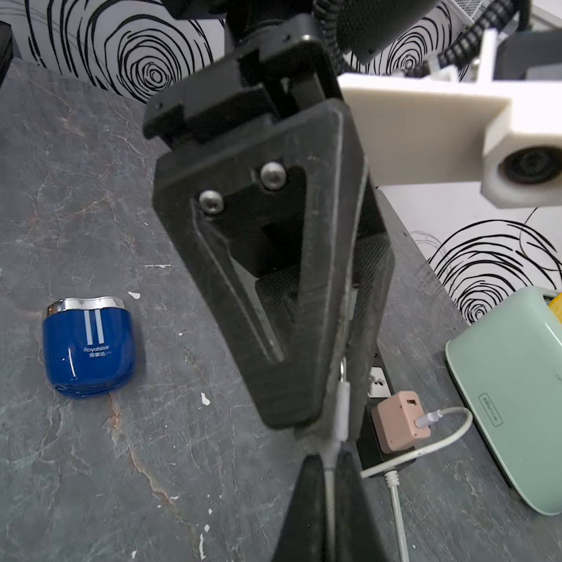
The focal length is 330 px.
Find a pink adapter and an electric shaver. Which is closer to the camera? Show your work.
Pink adapter: at (398, 421), depth: about 29.7 cm
Electric shaver: at (89, 347), depth: about 23.2 cm
Depths: 23.2 < 29.7
Closer: electric shaver
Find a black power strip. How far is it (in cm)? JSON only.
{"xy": [370, 455], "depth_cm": 31.8}
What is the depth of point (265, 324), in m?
0.095
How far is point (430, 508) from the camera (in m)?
0.336
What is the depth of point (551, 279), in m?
0.564
